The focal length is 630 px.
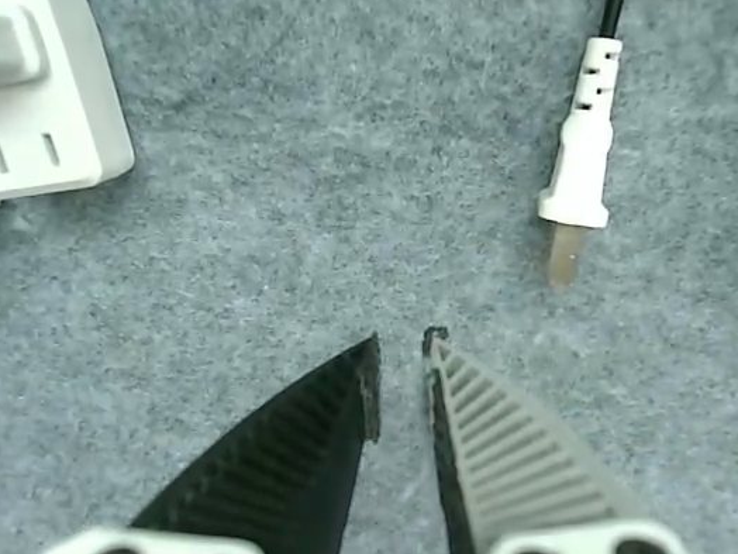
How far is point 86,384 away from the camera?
18.9cm

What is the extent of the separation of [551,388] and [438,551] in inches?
2.72

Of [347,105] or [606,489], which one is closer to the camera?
[606,489]

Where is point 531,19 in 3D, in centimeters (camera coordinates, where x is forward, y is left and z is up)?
(13.5, -3.5, 5.6)

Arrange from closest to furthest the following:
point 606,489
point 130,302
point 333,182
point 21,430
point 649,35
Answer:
1. point 606,489
2. point 649,35
3. point 333,182
4. point 130,302
5. point 21,430

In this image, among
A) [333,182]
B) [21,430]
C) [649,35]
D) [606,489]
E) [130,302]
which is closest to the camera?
[606,489]

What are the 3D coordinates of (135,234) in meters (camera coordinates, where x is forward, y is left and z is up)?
(0.167, 0.060, 0.011)

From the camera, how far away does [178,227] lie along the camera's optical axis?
164 mm

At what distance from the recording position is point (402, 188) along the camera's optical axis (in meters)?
0.154

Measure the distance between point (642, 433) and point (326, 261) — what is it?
101 millimetres

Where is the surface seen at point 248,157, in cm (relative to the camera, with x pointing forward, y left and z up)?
(15.5, 2.9, 2.9)

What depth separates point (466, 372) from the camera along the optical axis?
4.45 inches

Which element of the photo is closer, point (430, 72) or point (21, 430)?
point (430, 72)

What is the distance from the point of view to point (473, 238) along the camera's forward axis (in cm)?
15.7

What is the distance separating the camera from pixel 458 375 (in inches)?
4.43

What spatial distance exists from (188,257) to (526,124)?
0.091 metres

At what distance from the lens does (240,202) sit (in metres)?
0.160

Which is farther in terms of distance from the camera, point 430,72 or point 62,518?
point 62,518

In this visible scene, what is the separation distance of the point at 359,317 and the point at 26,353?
96 mm

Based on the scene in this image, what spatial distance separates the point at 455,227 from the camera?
157mm

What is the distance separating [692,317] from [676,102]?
0.056 metres

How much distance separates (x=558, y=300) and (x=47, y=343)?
0.141 meters

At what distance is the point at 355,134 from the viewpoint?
0.149m
